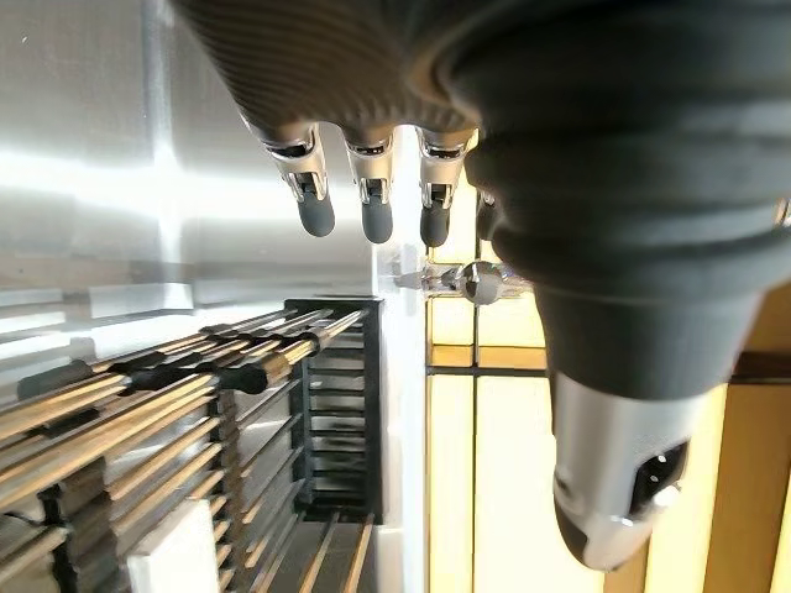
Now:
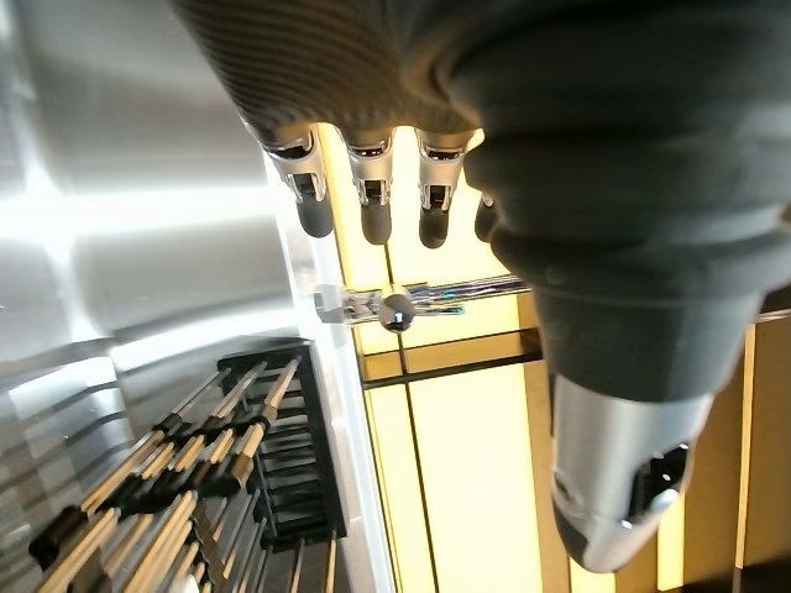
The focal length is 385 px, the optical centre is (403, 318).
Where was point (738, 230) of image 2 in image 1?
on the gripper
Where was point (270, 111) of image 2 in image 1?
on the gripper
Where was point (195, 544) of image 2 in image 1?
[221, 475]
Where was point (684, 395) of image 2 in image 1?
on the gripper
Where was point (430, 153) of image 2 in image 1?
on the gripper
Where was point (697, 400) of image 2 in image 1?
on the gripper
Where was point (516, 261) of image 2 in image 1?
on the gripper
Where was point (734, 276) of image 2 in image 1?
on the gripper
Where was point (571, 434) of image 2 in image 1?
on the gripper
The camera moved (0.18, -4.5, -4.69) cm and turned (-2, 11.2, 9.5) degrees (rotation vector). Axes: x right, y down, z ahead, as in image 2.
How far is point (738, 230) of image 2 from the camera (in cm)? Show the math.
In image 1: it moves with the camera, so can't triangulate
Estimated depth ≈ 4.9 cm
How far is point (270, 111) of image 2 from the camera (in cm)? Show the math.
In image 1: it moves with the camera, so can't triangulate
Estimated depth ≈ 9.4 cm
